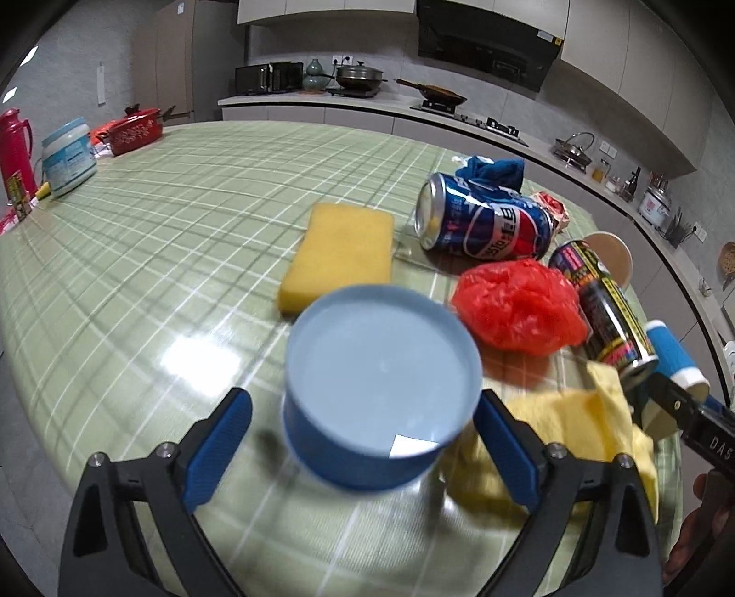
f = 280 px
**The spot at (441, 420) is how far from the camera?**
0.079 m or so.

**Which one's further back, the spot at (124, 336) or the spot at (502, 149)?**
The spot at (502, 149), I'd say.

**I want to know how far the spot at (270, 198) is from the spot at (441, 420).**
Roughly 0.259 m in a straight line.

**Can you measure the spot at (298, 509) to the spot at (124, 336)?**
Best guess: 0.148 m.

